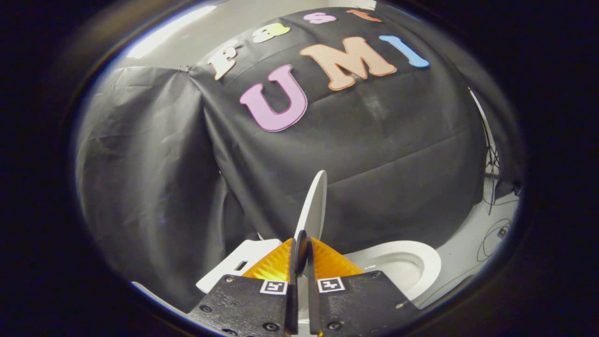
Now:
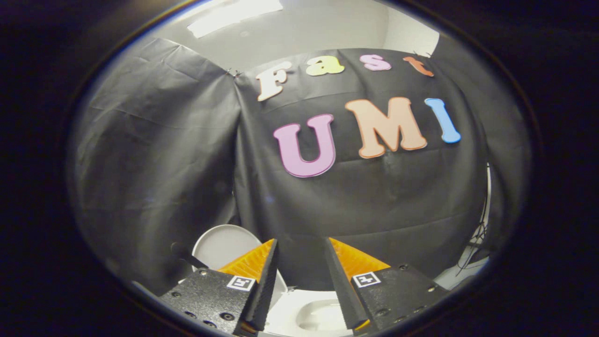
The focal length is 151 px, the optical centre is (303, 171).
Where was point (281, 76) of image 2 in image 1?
[230, 53]
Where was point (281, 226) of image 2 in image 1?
[278, 189]
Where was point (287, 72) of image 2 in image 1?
[236, 47]
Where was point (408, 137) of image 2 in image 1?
[374, 65]
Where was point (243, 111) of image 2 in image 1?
[204, 94]
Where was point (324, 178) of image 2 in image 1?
[303, 123]
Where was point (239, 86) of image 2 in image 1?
[195, 77]
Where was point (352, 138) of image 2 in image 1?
[317, 77]
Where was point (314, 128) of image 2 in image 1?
[276, 80]
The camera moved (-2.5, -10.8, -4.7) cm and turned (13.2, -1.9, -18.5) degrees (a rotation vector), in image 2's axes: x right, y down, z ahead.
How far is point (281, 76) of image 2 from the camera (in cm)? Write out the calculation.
Match in image 1: (230, 53)
Lens distortion: too large to triangulate
Depth ~ 89.4 cm
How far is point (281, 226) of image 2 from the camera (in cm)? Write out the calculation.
Match in image 1: (278, 189)
Lens distortion: too large to triangulate
Depth ~ 66.2 cm
